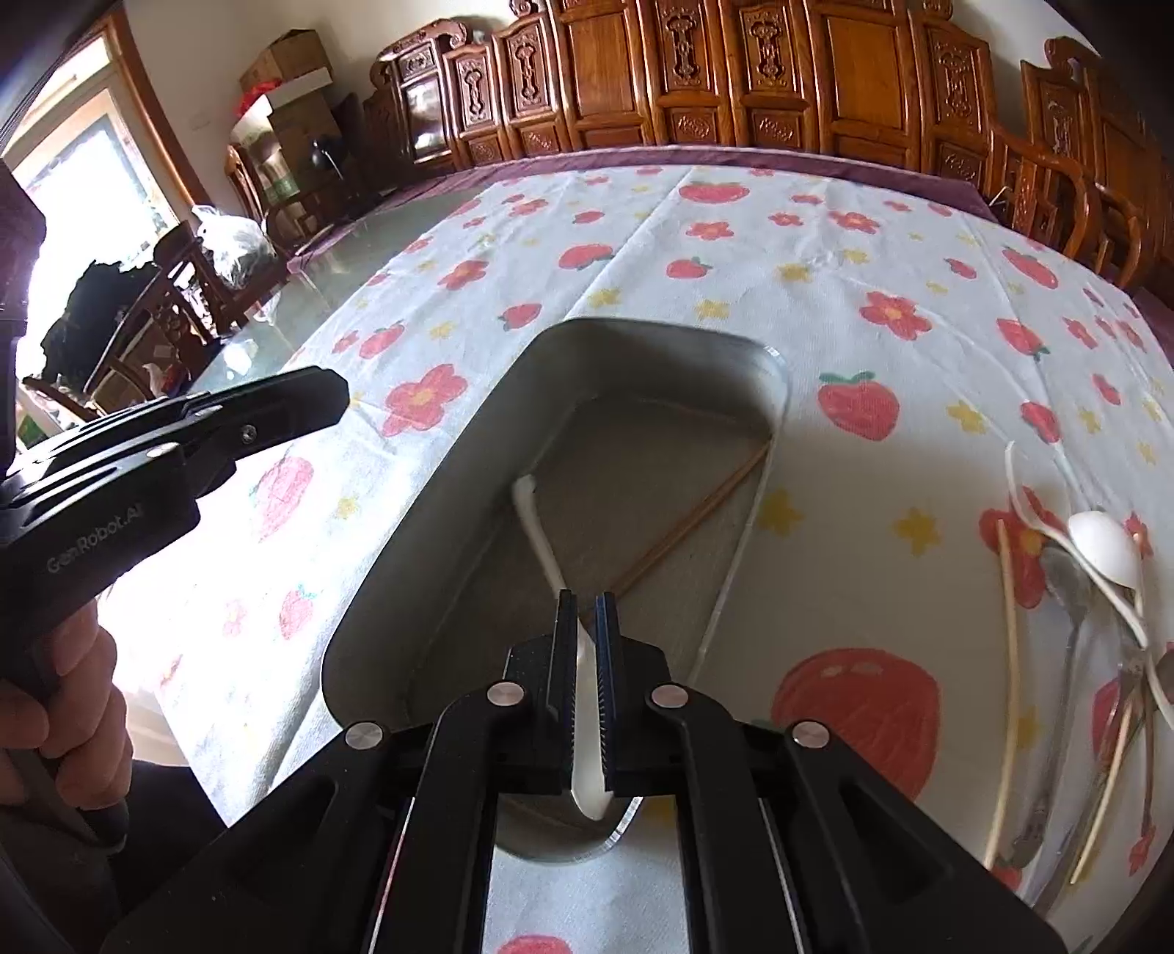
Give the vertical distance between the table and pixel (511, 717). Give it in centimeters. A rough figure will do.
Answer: 10 cm
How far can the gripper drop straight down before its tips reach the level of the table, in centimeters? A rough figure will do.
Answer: 5 cm
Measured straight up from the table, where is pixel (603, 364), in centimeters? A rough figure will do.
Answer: 3 cm
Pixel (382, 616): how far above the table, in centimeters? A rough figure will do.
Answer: 4 cm
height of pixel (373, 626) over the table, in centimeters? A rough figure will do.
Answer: 4 cm
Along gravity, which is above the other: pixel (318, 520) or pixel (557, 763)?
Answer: pixel (557, 763)
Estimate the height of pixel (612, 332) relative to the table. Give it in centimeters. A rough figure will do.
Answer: 5 cm
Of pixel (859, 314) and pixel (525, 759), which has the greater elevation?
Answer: pixel (525, 759)
